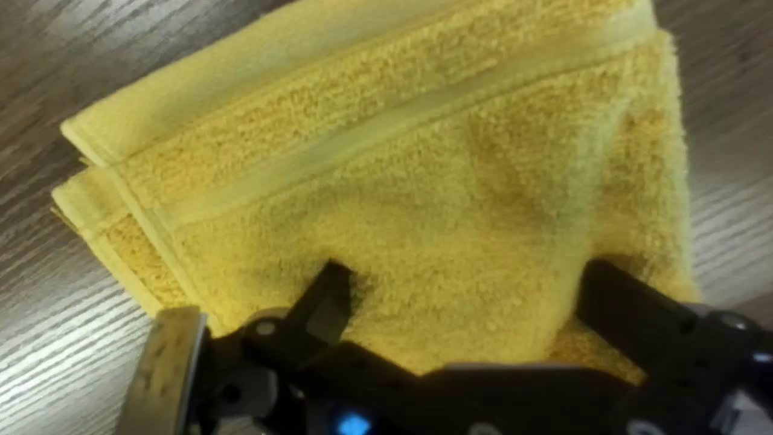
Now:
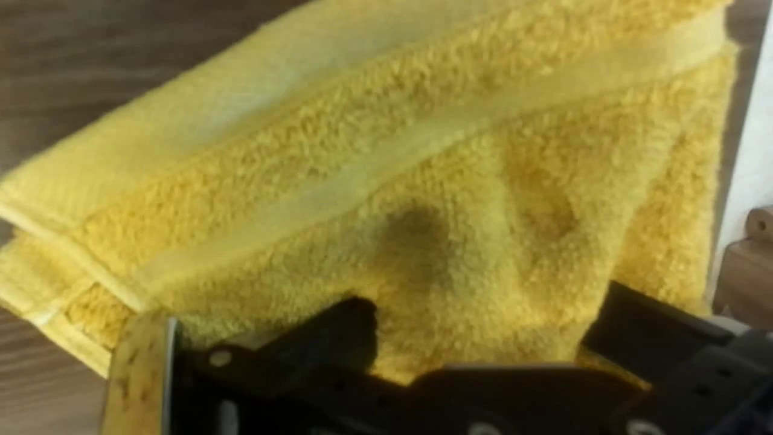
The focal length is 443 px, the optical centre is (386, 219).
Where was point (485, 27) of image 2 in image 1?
moved
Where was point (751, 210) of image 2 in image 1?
out of view
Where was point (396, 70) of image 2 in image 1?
moved
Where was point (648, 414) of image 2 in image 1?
on the gripper
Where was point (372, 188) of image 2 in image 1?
moved
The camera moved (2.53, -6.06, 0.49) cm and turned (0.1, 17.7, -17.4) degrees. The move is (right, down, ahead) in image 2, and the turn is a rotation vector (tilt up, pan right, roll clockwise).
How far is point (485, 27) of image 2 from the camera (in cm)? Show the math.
Same point in image 1: it moved, so can't triangulate
Depth ≈ 10.4 cm
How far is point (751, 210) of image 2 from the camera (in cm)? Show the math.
Same point in image 1: out of view, so can't triangulate
Depth ≈ 112.3 cm
